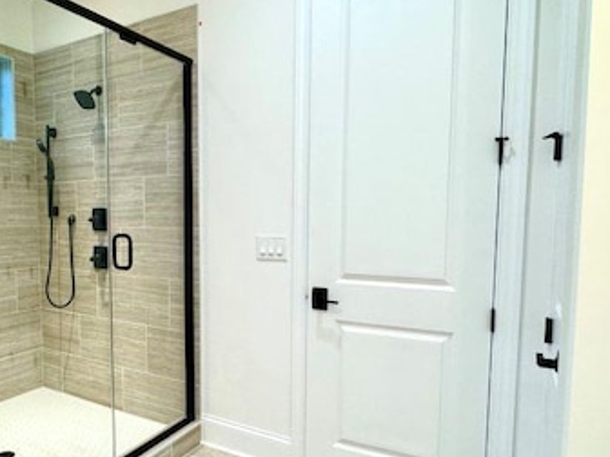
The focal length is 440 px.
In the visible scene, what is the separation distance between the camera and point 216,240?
2.31 m

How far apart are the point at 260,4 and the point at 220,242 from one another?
1173 mm

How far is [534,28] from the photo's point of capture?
71.7 inches

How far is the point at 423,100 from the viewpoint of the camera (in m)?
1.94

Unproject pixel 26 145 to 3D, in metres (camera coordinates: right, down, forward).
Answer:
(-1.77, -0.53, 2.52)

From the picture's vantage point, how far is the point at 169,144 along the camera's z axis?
2.39 metres

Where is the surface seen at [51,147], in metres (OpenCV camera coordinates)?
(-1.62, -0.52, 2.58)

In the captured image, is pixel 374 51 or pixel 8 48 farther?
pixel 8 48

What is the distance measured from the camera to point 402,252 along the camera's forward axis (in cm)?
198

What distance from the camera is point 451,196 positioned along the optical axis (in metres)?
1.92

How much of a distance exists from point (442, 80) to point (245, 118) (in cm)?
87

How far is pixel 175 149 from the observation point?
7.83ft

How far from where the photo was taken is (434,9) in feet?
6.33

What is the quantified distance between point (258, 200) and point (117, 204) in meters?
0.90

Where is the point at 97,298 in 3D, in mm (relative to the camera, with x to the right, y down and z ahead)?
(-1307, 437, 2537)

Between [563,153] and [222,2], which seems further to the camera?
[222,2]

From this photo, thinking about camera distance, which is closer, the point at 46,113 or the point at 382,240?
the point at 382,240

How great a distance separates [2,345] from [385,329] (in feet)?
7.50

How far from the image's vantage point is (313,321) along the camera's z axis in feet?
6.92

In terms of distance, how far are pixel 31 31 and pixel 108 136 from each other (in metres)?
0.74

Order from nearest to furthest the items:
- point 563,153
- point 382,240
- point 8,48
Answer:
point 563,153 < point 382,240 < point 8,48

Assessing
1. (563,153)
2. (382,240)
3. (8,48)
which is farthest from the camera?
(8,48)

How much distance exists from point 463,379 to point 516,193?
29.4 inches
